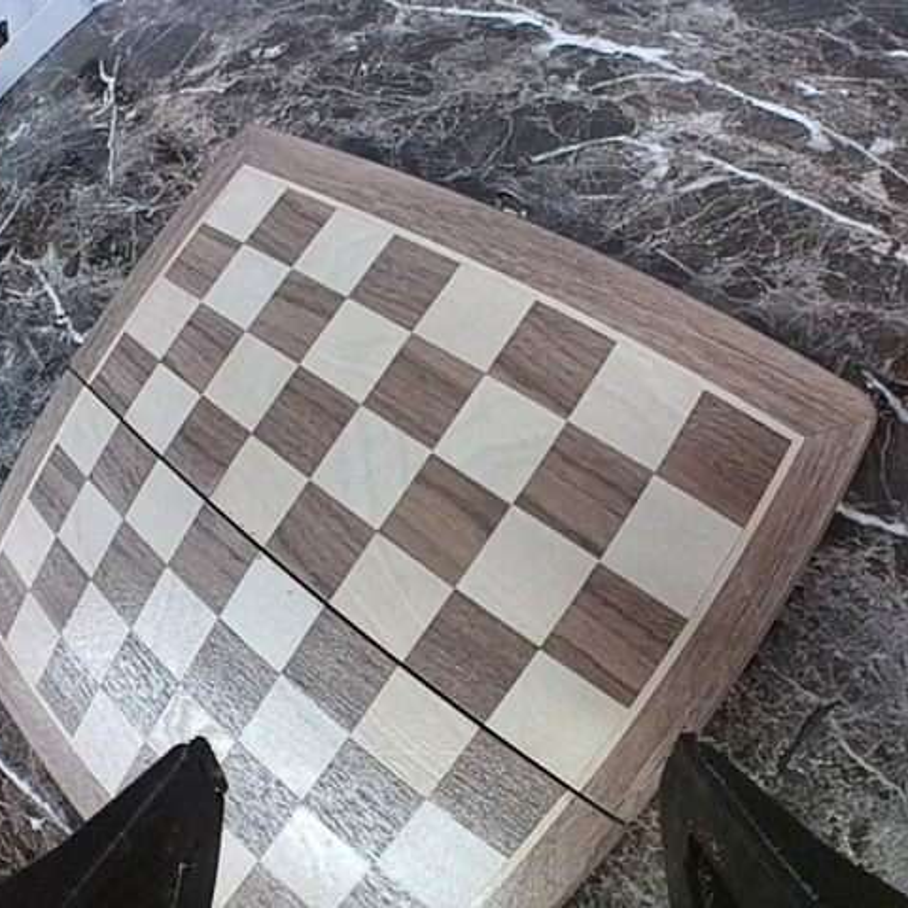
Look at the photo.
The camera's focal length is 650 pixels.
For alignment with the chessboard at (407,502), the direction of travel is left.
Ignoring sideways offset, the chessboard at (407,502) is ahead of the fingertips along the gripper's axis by 112 mm.
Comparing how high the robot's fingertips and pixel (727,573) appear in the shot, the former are lower.
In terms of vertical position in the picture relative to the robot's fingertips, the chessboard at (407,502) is further up.
